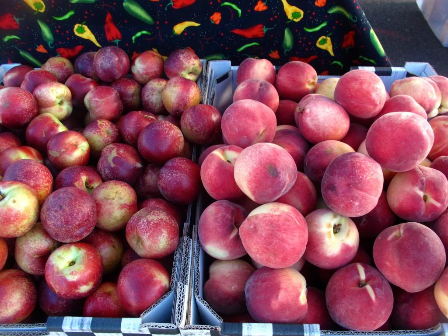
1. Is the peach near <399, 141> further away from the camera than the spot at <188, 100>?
No
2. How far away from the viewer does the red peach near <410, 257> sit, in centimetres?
About 42.2cm
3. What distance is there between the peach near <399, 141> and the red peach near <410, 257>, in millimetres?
About 121mm
